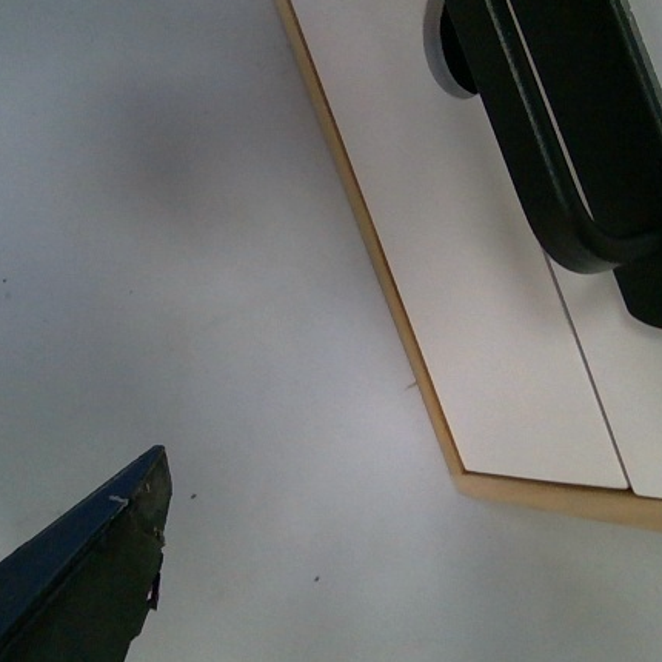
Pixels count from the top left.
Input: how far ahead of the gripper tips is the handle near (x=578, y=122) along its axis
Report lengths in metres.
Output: 0.079 metres
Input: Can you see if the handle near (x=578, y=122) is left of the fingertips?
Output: no
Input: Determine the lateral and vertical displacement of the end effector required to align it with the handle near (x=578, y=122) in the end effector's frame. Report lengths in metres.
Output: 0.045 metres to the right; 0.038 metres up
